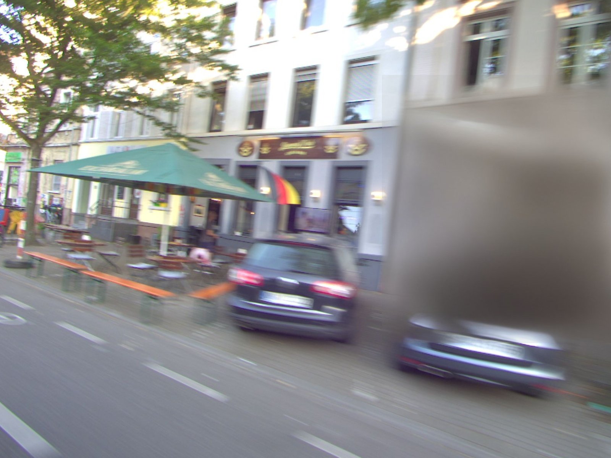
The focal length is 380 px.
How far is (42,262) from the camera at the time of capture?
382 inches

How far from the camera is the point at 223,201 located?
48.2 feet

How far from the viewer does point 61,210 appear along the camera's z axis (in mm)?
21161

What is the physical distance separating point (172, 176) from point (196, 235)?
8.51 meters

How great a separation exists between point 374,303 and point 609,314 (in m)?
4.99

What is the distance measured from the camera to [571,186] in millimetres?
8348

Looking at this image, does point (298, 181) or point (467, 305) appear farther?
point (298, 181)

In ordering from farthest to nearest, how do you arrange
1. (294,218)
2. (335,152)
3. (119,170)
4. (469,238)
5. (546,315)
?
(294,218), (335,152), (469,238), (119,170), (546,315)

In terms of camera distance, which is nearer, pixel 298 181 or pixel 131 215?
pixel 298 181

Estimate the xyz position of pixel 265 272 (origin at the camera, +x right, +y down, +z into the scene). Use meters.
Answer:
(-0.50, 0.53, 4.84)

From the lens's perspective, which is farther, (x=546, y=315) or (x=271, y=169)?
(x=271, y=169)

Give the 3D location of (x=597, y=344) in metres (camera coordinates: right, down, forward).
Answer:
(5.65, 2.15, 6.86)

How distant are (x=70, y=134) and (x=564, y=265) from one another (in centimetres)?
2387

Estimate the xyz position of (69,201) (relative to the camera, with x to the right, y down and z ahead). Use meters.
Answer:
(-12.63, -1.41, 21.25)

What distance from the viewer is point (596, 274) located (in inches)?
307

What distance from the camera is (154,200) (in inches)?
675

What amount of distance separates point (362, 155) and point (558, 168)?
5.14 metres

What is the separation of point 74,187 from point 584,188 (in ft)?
74.2

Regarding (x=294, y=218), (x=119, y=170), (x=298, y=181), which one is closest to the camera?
(x=119, y=170)

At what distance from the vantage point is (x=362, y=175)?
1145 centimetres

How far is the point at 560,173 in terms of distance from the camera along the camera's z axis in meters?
8.92

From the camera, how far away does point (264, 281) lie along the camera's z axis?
15.7 feet

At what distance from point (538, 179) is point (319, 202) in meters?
6.12
